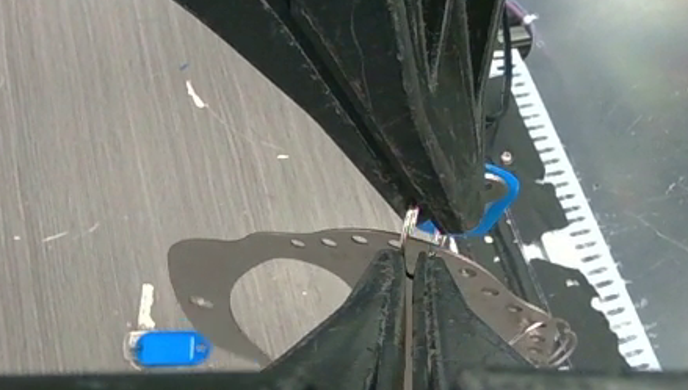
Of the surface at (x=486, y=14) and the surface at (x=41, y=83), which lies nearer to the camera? surface at (x=486, y=14)
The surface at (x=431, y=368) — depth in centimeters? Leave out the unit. 8.3
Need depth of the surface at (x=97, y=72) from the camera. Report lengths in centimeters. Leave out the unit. 56.4
